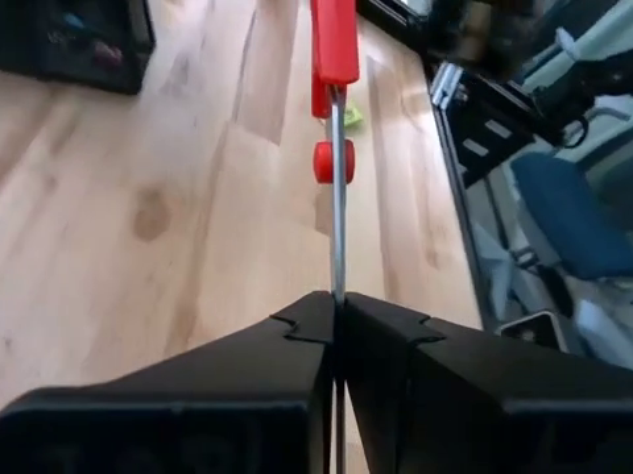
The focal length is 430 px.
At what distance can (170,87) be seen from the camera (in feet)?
0.93

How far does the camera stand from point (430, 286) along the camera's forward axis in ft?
1.07

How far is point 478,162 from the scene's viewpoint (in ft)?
2.31

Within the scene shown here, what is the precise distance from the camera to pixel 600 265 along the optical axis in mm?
1483

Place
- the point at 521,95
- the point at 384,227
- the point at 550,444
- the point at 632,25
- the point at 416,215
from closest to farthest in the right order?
the point at 550,444 → the point at 384,227 → the point at 416,215 → the point at 632,25 → the point at 521,95

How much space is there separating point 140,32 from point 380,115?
24.3cm

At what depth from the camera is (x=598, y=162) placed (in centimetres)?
182.6

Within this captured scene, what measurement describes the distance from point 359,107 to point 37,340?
0.33 metres

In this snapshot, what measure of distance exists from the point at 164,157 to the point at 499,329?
0.849 feet

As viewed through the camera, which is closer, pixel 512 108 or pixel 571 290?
pixel 512 108

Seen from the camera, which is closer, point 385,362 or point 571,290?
point 385,362

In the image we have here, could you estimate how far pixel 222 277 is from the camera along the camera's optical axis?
0.23m

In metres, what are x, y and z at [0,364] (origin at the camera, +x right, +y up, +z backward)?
(-0.121, -0.049, -0.158)

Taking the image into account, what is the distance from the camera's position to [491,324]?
0.33 metres

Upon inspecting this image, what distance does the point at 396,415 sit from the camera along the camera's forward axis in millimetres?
73

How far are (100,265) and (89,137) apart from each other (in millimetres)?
79

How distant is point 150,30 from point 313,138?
0.14 m

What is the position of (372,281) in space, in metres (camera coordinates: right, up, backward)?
(0.038, -0.030, -0.292)

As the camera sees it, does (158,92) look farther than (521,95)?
No

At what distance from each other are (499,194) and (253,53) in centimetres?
254.1

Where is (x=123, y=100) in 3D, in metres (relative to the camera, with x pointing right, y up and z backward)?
(-0.117, 0.083, -0.255)

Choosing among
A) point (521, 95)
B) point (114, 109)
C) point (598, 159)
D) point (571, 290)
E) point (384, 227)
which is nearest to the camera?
point (114, 109)

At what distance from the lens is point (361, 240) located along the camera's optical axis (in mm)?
310
